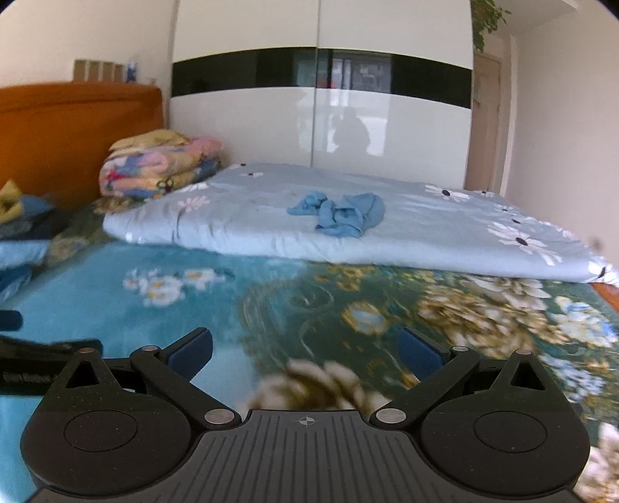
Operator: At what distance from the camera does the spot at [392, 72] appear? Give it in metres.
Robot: Roughly 1.469 metres
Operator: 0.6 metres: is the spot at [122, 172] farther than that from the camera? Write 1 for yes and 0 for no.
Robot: 1
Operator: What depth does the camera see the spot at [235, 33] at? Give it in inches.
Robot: Roughly 57.1 inches
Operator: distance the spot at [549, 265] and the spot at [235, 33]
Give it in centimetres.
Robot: Roughly 212.7 centimetres
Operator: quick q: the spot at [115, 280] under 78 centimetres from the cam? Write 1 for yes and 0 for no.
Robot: 1
